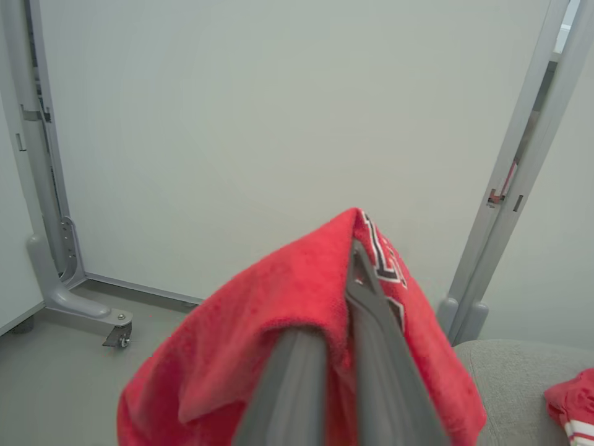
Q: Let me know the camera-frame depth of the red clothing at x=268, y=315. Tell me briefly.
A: 3.0 inches, roughly.
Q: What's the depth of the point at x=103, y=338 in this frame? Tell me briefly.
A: Roughly 30.6 inches.
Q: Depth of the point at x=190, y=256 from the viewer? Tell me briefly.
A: It's roughly 30.6 inches from the lens.
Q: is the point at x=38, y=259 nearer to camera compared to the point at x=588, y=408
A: No.
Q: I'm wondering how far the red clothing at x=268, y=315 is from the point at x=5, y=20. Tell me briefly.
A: About 31.8 inches apart.
